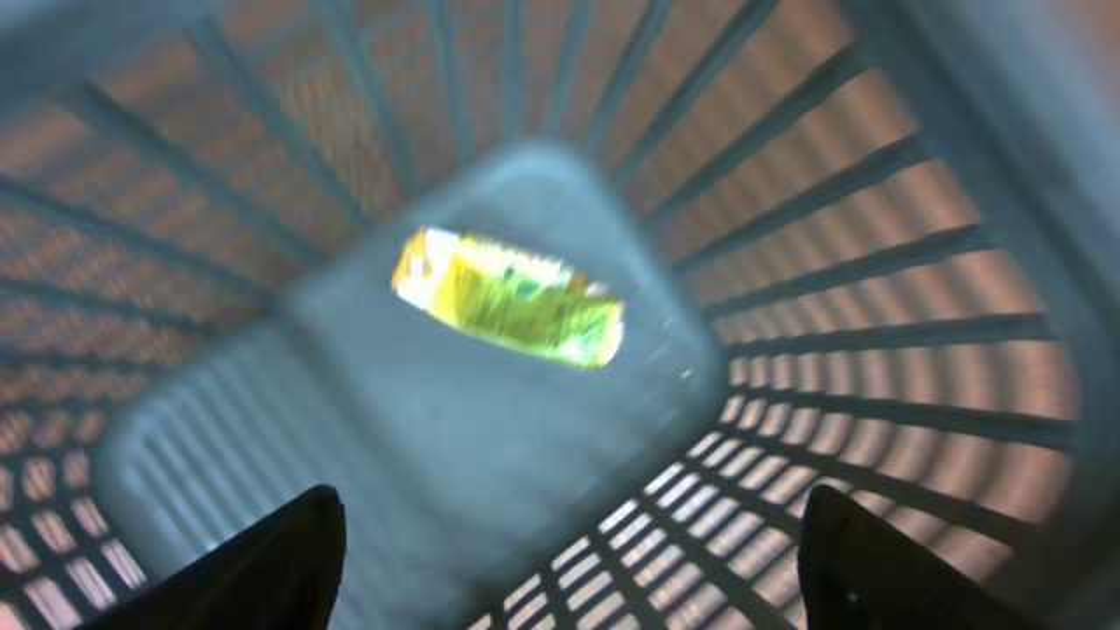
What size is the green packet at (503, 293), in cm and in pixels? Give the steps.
True span ≈ 15.4 cm
Endpoints: (399, 259), (621, 333)
Span in pixels = √((621 - 399)² + (333 - 259)²) = 234 px
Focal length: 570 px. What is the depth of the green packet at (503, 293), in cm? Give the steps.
Distance = focal length · true span / span in pixels = 570 · 15.4 / 234 = 37.5 cm
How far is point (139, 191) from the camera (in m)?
0.193
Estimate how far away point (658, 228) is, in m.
0.352
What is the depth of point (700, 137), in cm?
26.8
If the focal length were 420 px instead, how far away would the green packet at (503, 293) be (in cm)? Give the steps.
Distance = focal length · true span / span in pixels = 420 · 15.4 / 234 = 27.6 cm
